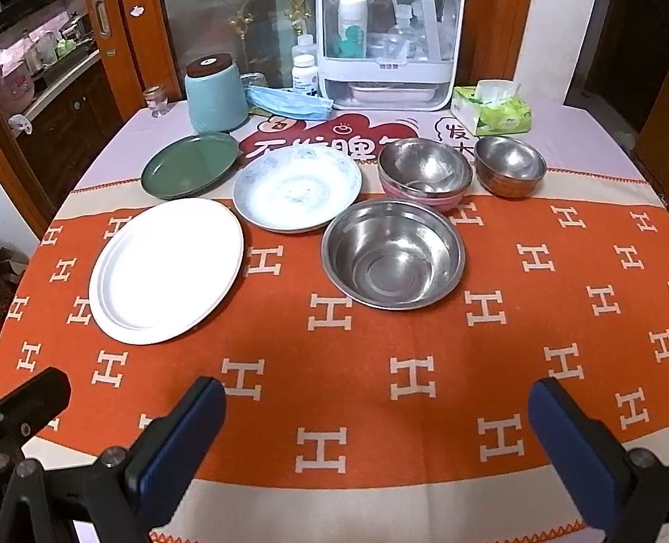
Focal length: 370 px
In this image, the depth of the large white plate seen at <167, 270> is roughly 43.8 cm.
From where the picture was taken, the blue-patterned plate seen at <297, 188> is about 50.9 cm away.
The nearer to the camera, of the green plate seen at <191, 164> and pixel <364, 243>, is pixel <364, 243>.
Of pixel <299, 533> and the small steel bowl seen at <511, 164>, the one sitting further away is the small steel bowl seen at <511, 164>.
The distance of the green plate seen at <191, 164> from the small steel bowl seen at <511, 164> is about 52.1 cm.
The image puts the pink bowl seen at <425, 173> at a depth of 46.6 cm.
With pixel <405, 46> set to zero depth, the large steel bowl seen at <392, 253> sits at -12.1 cm.
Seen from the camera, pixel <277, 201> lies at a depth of 49.5 cm.
